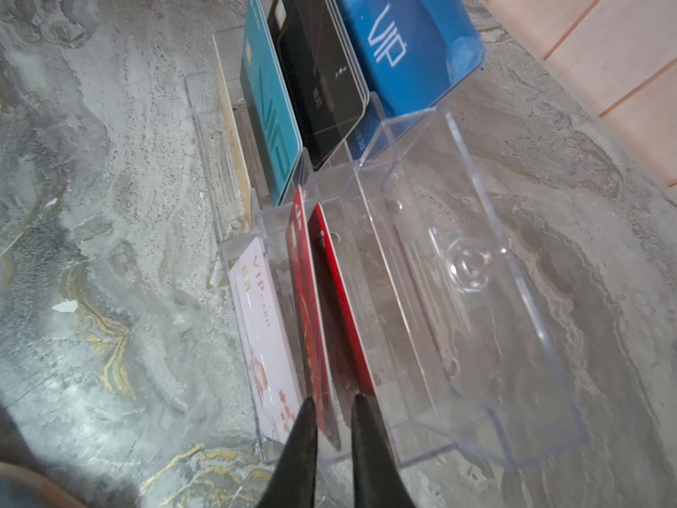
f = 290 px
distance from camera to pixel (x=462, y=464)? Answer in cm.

~16.4 centimeters

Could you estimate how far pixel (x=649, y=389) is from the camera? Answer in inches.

~7.3 inches

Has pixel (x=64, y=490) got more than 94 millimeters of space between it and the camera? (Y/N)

Y

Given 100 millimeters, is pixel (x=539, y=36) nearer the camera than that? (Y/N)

N

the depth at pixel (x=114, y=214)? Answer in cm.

~17.6 centimeters

